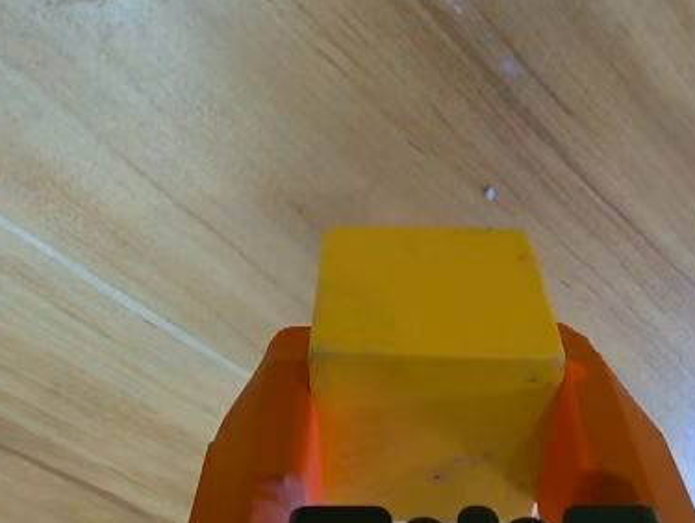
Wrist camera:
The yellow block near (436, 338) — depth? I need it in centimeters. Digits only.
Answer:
12.0
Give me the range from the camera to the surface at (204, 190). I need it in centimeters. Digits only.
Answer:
16.5
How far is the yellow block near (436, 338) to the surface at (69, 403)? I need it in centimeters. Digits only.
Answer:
11.6
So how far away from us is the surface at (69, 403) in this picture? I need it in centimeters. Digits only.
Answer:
19.3
